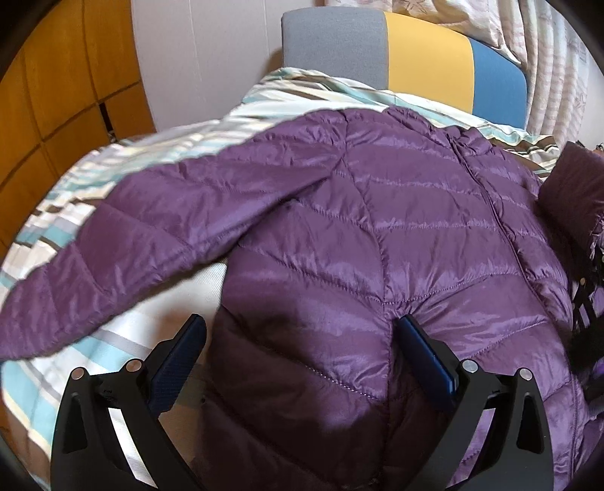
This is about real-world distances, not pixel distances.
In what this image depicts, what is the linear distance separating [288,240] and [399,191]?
10.1 cm

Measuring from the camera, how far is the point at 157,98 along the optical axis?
1.01 meters

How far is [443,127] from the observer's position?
289 millimetres

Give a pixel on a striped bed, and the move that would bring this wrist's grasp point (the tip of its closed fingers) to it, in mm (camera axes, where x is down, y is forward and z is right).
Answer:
(113, 340), offset (23, -23, -126)

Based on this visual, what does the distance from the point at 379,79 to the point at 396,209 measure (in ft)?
2.59

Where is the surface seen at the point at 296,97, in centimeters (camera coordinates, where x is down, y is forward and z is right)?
(-39.1, 49.4, -1.8)

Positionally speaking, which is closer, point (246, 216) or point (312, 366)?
point (312, 366)

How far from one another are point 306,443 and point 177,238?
12.8 cm

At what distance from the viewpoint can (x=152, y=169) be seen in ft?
0.61

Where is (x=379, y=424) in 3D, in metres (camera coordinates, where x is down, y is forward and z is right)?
(0.074, 0.077, 0.033)

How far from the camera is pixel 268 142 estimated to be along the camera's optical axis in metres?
0.20

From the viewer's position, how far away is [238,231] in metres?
0.13

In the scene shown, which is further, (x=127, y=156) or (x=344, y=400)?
(x=127, y=156)

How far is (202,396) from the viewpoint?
0.10 m

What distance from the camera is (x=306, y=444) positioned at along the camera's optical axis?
7.2cm

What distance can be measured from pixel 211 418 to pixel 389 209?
16.9 centimetres

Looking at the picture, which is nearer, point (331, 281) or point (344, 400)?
point (344, 400)

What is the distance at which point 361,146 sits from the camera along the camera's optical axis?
0.21 meters
